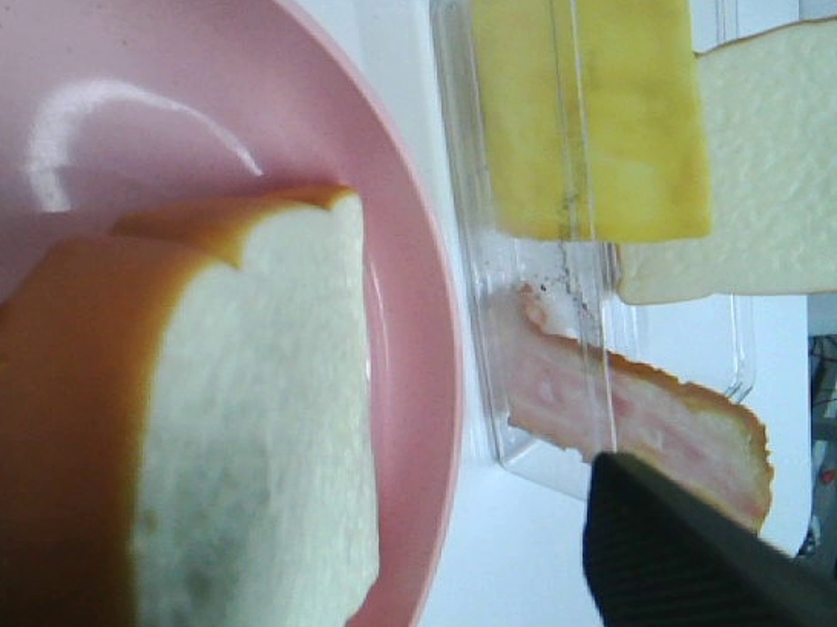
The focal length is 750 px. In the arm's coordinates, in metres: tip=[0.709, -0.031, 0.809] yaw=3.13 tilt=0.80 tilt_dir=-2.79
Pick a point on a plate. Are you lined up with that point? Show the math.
Plate: pixel (31, 108)
Where the gripper would land if lowered straight down: (111, 420)
Error right in the image ~ -0.017 m
Error up in the image ~ 0.067 m
Image right, in the arm's axes = (cos(yaw), sin(yaw)) = (cos(3.13), sin(3.13)) = (-1.000, 0.012)
Image up, in the arm's axes = (-sin(yaw), cos(yaw)) = (-0.012, -1.000)
Move = error right * image right + error up * image up = -0.017 * (-1.000, 0.012) + 0.067 * (-0.012, -1.000) = (0.016, -0.067) m
Target = tip + move = (0.709, -0.031) + (0.016, -0.067) = (0.725, -0.098) m
Distance to move = sqrt(0.016**2 + (-0.067)**2) = 0.069 m
Lined up (within 0.02 m)? 0.069 >= 0.02, so no
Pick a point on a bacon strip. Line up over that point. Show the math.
Bacon strip: pixel (699, 437)
Where the gripper would land if lowered straight down: (111, 420)
Error right in the image ~ 0.141 m
Error up in the image ~ -0.013 m
Image right, in the arm's axes = (cos(yaw), sin(yaw)) = (cos(3.13), sin(3.13)) = (-1.000, 0.012)
Image up, in the arm's axes = (-sin(yaw), cos(yaw)) = (-0.012, -1.000)
Move = error right * image right + error up * image up = 0.141 * (-1.000, 0.012) + (-0.013) * (-0.012, -1.000) = (-0.141, 0.015) m
Target = tip + move = (0.709, -0.031) + (-0.141, 0.015) = (0.568, -0.016) m
Distance to move = sqrt((-0.141)**2 + 0.015**2) = 0.142 m
Lined up before moving (within 0.02 m)? 0.142 >= 0.02, so no
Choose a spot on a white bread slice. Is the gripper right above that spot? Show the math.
White bread slice: pixel (770, 83)
Where the gripper would land if lowered straight down: (111, 420)
Error right in the image ~ 0.235 m
Error up in the image ~ 0.101 m
Image right, in the arm's axes = (cos(yaw), sin(yaw)) = (cos(3.13), sin(3.13)) = (-1.000, 0.012)
Image up, in the arm's axes = (-sin(yaw), cos(yaw)) = (-0.012, -1.000)
Move = error right * image right + error up * image up = 0.235 * (-1.000, 0.012) + 0.101 * (-0.012, -1.000) = (-0.236, -0.098) m
Target = tip + move = (0.709, -0.031) + (-0.236, -0.098) = (0.473, -0.129) m
Distance to move = sqrt((-0.236)**2 + (-0.098)**2) = 0.256 m
Lined up (within 0.02 m)? 0.256 >= 0.02, so no
